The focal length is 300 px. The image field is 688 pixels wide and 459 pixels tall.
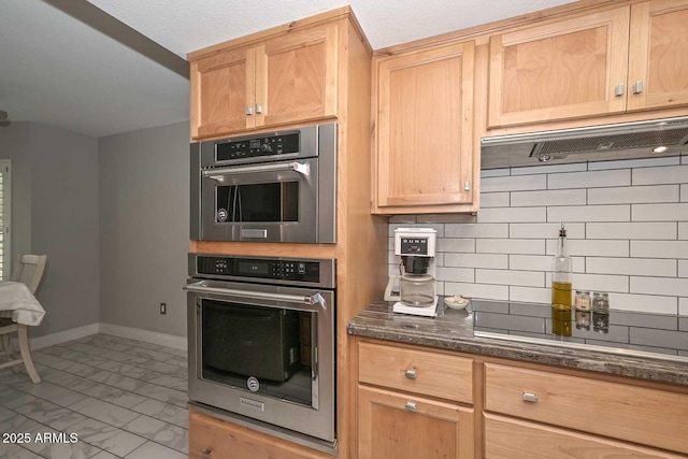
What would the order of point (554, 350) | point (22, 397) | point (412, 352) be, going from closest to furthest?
1. point (554, 350)
2. point (412, 352)
3. point (22, 397)

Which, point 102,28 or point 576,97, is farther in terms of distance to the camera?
point 102,28

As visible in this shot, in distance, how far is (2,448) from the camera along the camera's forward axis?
1767mm

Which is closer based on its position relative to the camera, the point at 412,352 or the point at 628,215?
the point at 412,352

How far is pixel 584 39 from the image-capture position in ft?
4.04

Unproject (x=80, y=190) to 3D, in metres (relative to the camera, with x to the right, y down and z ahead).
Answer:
(-3.10, -0.45, 3.54)

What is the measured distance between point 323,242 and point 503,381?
84cm

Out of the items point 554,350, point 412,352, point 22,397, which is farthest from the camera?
point 22,397

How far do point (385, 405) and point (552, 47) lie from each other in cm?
165

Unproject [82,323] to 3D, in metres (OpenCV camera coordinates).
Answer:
(-3.09, 1.10, 3.55)

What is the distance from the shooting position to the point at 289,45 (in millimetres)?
1351

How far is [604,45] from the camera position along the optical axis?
3.95 feet

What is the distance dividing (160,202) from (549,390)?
3.61m

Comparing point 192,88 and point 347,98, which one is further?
point 192,88

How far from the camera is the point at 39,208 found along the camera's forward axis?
10.4 feet

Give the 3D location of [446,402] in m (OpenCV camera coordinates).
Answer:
(0.39, 0.66, 1.16)

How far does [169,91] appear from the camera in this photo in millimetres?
2467

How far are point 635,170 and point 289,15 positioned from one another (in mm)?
1765

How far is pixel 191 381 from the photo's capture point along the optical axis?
59.9 inches

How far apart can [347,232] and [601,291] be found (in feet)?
4.32

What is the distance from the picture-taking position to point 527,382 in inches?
41.2

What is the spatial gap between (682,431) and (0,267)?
5038mm

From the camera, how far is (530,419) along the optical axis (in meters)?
1.04
